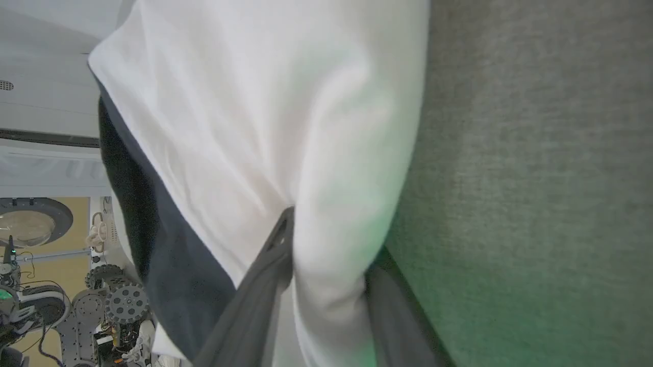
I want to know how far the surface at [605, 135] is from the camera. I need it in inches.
2.1in

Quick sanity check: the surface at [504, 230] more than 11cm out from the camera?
No

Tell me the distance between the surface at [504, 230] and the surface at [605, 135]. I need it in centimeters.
3.7cm

